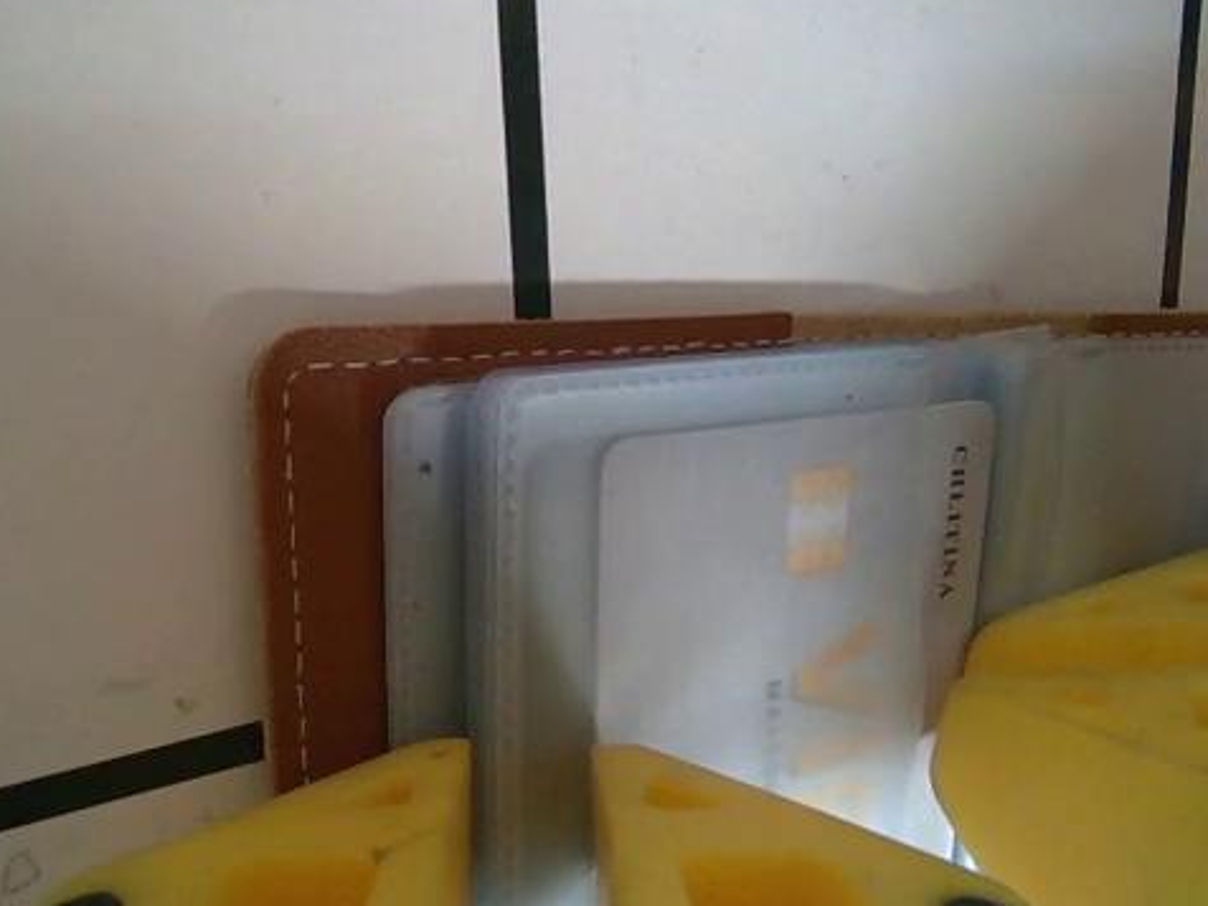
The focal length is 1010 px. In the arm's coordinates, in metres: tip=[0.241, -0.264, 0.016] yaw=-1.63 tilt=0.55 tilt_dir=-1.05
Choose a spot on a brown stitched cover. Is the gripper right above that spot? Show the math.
Brown stitched cover: at (328, 381)
Where the gripper would land: (528, 790)
Gap right in the picture ~ -0.016 m
Gap up in the picture ~ 0.039 m
Picture right, in the arm's axes = (cos(yaw), sin(yaw)) = (cos(-1.63), sin(-1.63)) = (-0.059, -0.998)
Picture up, in the arm's axes = (-sin(yaw), cos(yaw)) = (0.998, -0.059)
Move = gap right * picture right + gap up * picture up = -0.016 * (-0.059, -0.998) + 0.039 * (0.998, -0.059) = (0.040, 0.014) m
Goal = tip + move = (0.241, -0.264) + (0.040, 0.014) = (0.281, -0.250) m
Length of the move = sqrt(0.040**2 + 0.014**2) = 0.042 m
Lined up (within 0.02 m)? 0.042 >= 0.02, so no
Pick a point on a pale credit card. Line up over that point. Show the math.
Pale credit card: at (785, 564)
Where the gripper would land: (528, 790)
Gap right in the picture ~ 0.028 m
Gap up in the picture ~ 0.019 m
Picture right, in the arm's axes = (cos(yaw), sin(yaw)) = (cos(-1.63), sin(-1.63)) = (-0.059, -0.998)
Picture up, in the arm's axes = (-sin(yaw), cos(yaw)) = (0.998, -0.059)
Move = gap right * picture right + gap up * picture up = 0.028 * (-0.059, -0.998) + 0.019 * (0.998, -0.059) = (0.017, -0.029) m
Goal = tip + move = (0.241, -0.264) + (0.017, -0.029) = (0.258, -0.293) m
Length of the move = sqrt(0.017**2 + (-0.029)**2) = 0.034 m
Lined up before the move (within 0.02 m)? 0.034 >= 0.02, so no
